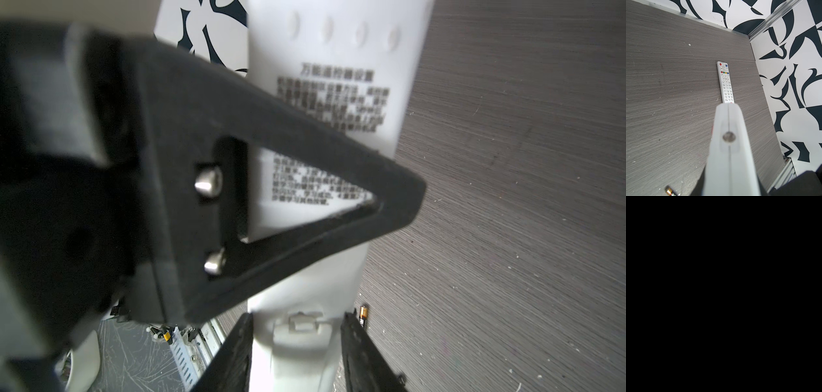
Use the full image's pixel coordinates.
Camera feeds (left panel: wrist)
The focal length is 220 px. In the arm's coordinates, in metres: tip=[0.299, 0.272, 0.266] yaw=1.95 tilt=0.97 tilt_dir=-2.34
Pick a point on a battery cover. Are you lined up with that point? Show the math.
Battery cover: pixel (303, 321)
Where the gripper would land if lowered straight down: (297, 323)
Error right in the picture ≈ 0.007 m
Error up in the picture ≈ 0.002 m
Picture right, in the arm's axes = (cos(yaw), sin(yaw)) = (cos(1.95), sin(1.95)) = (-0.370, 0.929)
Picture up, in the arm's axes = (-sin(yaw), cos(yaw)) = (-0.929, -0.370)
Move = error right * picture right + error up * picture up = 0.007 * (-0.370, 0.929) + 0.002 * (-0.929, -0.370) = (-0.004, 0.006) m
Goal = tip + move = (0.299, 0.272) + (-0.004, 0.006) = (0.295, 0.278) m
Distance to move = sqrt((-0.004)^2 + 0.006^2) = 0.007 m
Lined up (within 0.02 m)? 0.007 < 0.02, so yes
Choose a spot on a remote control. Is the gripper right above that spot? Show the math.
Remote control: pixel (338, 86)
Where the gripper would land if lowered straight down: (297, 323)
Error right in the picture ≈ 0.042 m
Error up in the picture ≈ 0.059 m
Picture right, in the arm's axes = (cos(yaw), sin(yaw)) = (cos(1.95), sin(1.95)) = (-0.370, 0.929)
Picture up, in the arm's axes = (-sin(yaw), cos(yaw)) = (-0.929, -0.370)
Move = error right * picture right + error up * picture up = 0.042 * (-0.370, 0.929) + 0.059 * (-0.929, -0.370) = (-0.070, 0.017) m
Goal = tip + move = (0.299, 0.272) + (-0.070, 0.017) = (0.229, 0.289) m
Distance to move = sqrt((-0.070)^2 + 0.017^2) = 0.072 m
Lined up (within 0.02 m)? 0.072 >= 0.02, so no
